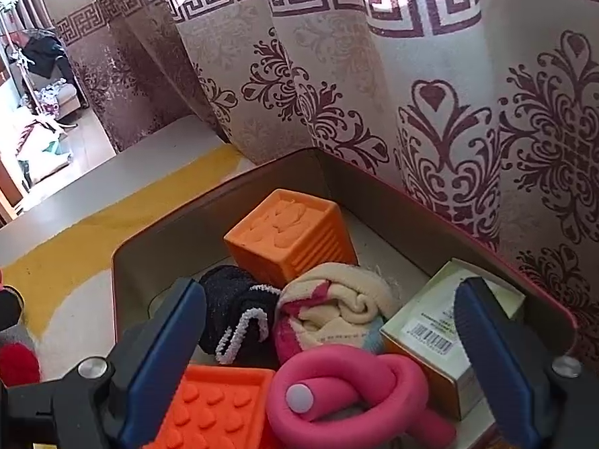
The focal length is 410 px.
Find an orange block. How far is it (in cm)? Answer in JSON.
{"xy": [294, 233], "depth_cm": 23.2}
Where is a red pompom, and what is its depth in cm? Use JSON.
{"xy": [17, 363], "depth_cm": 22.6}
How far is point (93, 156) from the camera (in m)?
2.76
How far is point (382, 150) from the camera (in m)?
0.27
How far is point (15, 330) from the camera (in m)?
0.26
